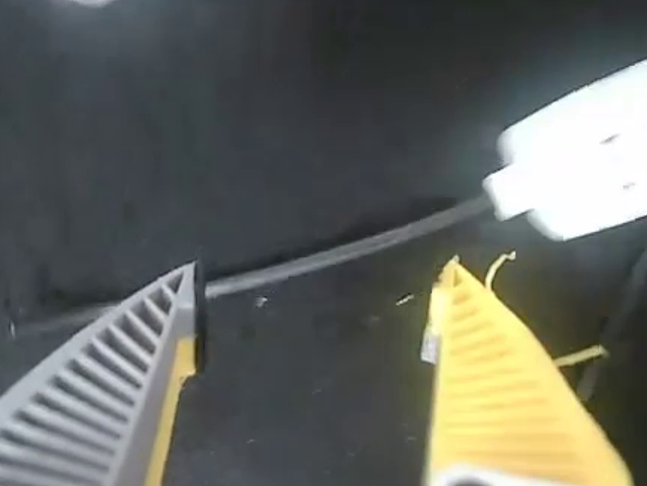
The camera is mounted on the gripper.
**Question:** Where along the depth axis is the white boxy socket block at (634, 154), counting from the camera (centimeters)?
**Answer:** Depth: 15.6 centimeters.

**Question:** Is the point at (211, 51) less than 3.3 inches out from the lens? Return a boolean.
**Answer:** False

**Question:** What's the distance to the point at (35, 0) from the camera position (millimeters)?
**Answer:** Roughly 155 millimeters.

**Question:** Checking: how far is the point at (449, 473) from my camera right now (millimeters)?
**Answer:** Looks like 79 millimeters.

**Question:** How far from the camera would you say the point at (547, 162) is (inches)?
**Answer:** That's 6.2 inches.

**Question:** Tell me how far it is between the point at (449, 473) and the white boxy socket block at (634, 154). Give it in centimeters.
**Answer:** I get 10.5 centimeters.

